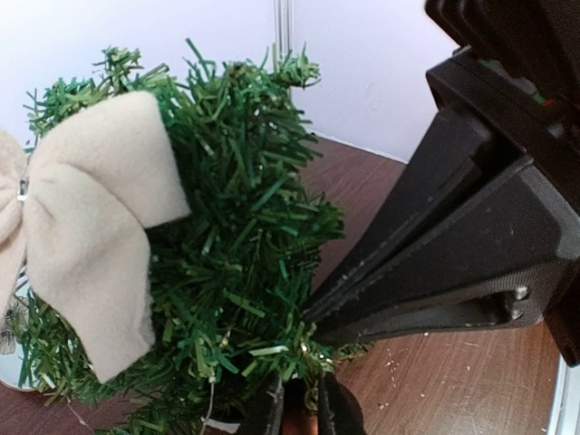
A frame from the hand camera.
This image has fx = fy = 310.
In the direction the gripper is pointing, how far off is the beige felt bow at pixel (101,176) in millimeters?
10mm
How far to the side of the end effector does the beige felt bow at pixel (101,176) lie?
1. 57mm right
2. 57mm left
2. 57mm left
